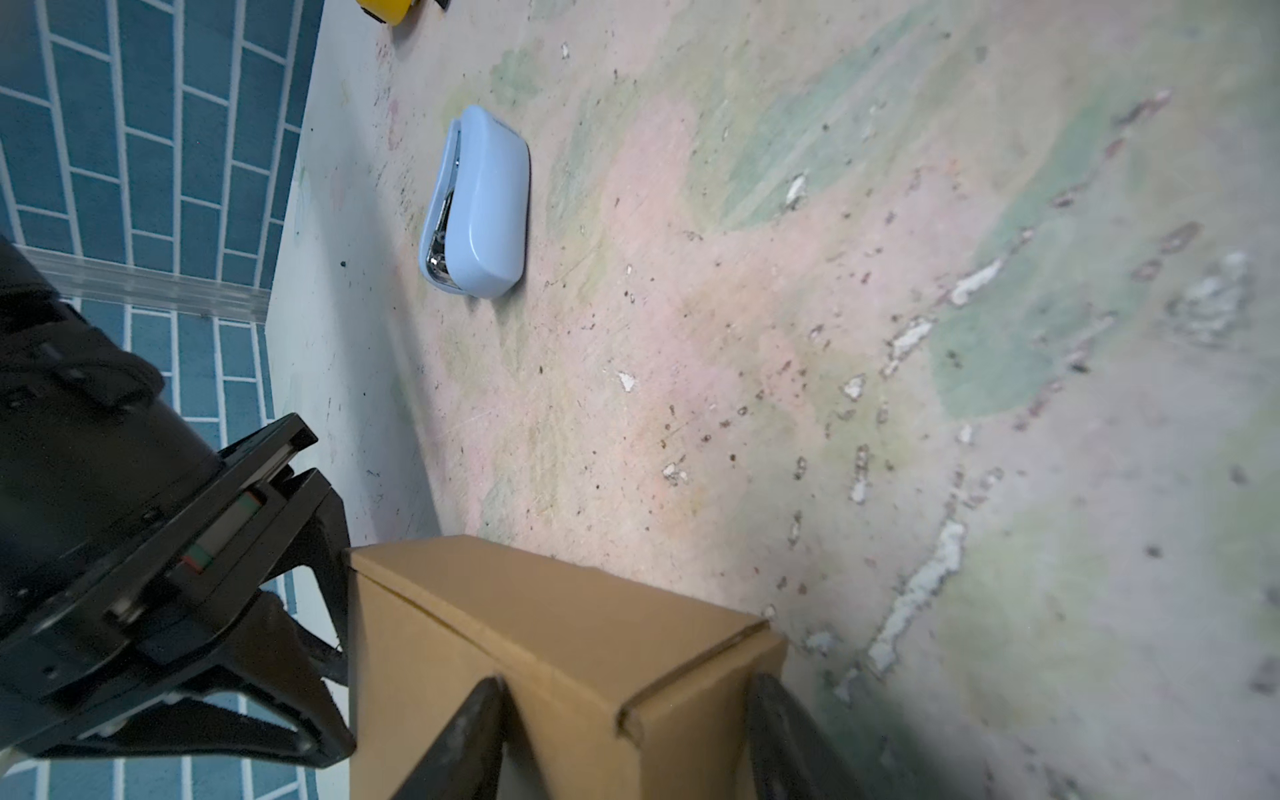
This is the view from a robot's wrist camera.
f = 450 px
**Question:** Range to the light blue stapler in centimeters? Tell me briefly.
**Answer:** Close to 15.6 cm.

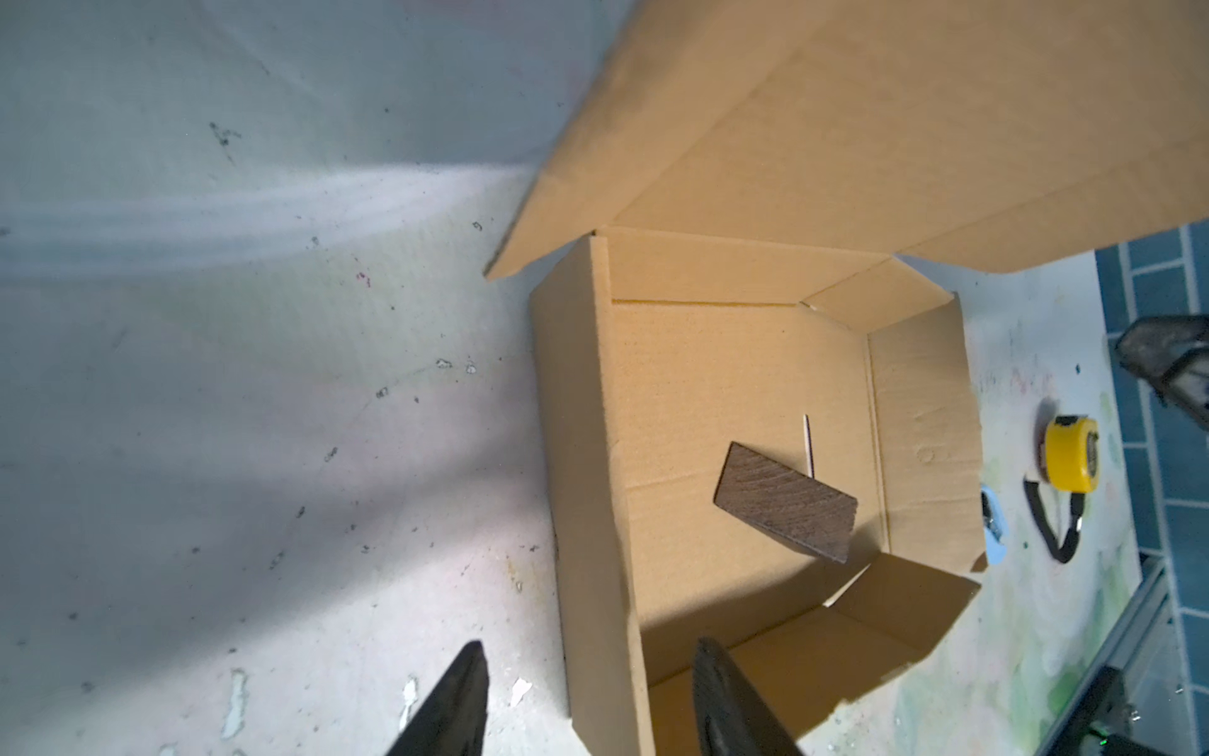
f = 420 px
**Question:** Range to the dark wooden block in centimeters? Tell me briefly.
**Answer:** Close to 20.1 cm.

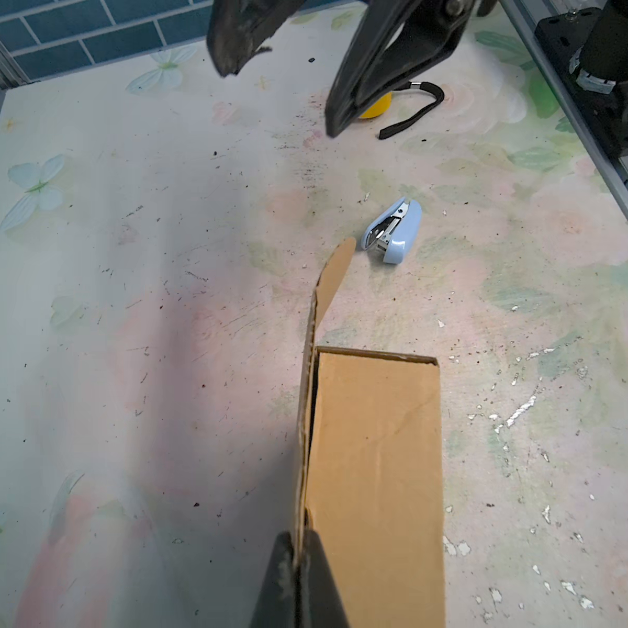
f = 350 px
**Question:** Range to the black strap in centimeters? Tell me briefly.
**Answer:** Close to 39.8 cm.

